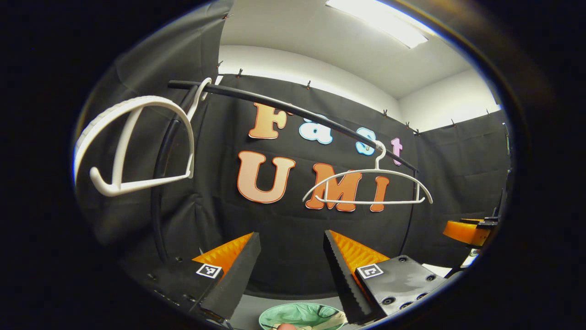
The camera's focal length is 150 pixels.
Pixel <353, 96> is at a depth of 171 centimetres.
From where the picture was taken, pixel <241, 100> is about 86 centimetres away.
Along the camera's viewing axis, pixel <177, 184> is 54 centimetres out.
Relative to the camera, pixel <397, 116> sits at a depth of 203 centimetres.
From pixel <382, 141> to pixel <317, 57> it is 184 centimetres.
Pixel <382, 141> appears at a camera distance of 106 centimetres.
